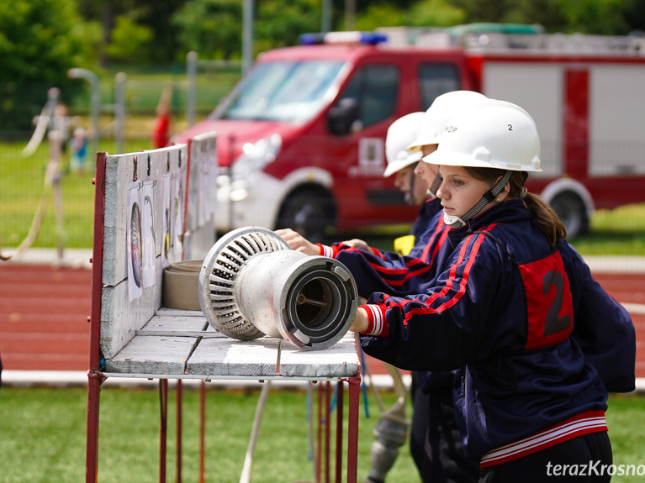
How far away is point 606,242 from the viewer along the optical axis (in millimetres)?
28615

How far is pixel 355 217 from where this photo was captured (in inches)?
985

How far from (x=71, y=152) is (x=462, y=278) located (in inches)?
1548

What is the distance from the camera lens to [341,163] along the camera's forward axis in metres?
24.5

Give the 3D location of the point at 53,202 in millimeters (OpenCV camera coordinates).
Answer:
(-5031, -739, 35304)

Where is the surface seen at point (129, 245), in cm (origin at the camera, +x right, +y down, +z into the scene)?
(-59, 1, 576)

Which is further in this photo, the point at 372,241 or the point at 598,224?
the point at 598,224

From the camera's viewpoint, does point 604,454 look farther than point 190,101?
No

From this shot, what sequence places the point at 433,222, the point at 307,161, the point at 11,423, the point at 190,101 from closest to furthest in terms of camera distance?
1. the point at 433,222
2. the point at 11,423
3. the point at 307,161
4. the point at 190,101

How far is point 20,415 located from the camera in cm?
1225

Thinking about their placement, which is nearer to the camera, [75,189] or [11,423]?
[11,423]

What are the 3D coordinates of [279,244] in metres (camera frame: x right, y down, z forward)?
(-0.14, 0.01, 6.30)

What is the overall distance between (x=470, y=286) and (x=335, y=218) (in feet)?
63.6

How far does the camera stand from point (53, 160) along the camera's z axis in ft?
88.9

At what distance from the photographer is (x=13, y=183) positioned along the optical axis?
117ft

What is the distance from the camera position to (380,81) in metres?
25.1

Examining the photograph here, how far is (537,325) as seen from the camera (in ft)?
18.4

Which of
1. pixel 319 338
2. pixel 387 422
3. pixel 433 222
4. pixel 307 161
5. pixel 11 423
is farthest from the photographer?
pixel 307 161

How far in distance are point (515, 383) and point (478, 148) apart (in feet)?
2.44

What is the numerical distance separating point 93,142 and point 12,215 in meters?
13.3

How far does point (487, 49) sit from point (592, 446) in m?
21.5

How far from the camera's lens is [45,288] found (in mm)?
20668

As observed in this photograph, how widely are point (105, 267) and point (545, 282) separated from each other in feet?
4.28
